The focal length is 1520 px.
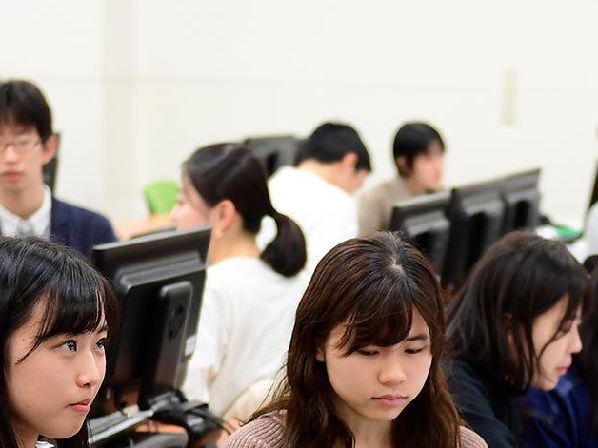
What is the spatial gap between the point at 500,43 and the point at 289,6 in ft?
3.72

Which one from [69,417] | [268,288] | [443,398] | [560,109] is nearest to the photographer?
[69,417]

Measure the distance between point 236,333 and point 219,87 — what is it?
15.2ft

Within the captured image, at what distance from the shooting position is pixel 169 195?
7.19m

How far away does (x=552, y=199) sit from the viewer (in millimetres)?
7643

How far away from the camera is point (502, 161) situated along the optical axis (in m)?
7.72

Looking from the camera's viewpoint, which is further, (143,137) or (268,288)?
(143,137)

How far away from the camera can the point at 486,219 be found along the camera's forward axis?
500cm

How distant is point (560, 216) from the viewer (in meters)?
7.61

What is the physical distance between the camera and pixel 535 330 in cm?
263

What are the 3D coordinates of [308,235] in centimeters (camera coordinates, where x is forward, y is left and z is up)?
(509, -4, -4)

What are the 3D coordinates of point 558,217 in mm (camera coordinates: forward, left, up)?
(7590, -1300, 38)

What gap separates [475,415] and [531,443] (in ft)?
0.84

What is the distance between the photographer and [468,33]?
304 inches

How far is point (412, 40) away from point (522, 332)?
5335mm

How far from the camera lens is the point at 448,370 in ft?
8.67

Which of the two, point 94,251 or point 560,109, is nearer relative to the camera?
point 94,251

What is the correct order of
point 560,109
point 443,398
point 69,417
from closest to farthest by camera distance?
point 69,417 → point 443,398 → point 560,109

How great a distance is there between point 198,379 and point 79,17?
15.3 feet

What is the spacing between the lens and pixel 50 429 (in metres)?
1.92

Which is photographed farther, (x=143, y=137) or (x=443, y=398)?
(x=143, y=137)

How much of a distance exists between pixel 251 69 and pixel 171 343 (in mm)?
4999

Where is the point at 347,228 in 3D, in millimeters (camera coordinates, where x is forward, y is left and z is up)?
(5208, -165, -16)
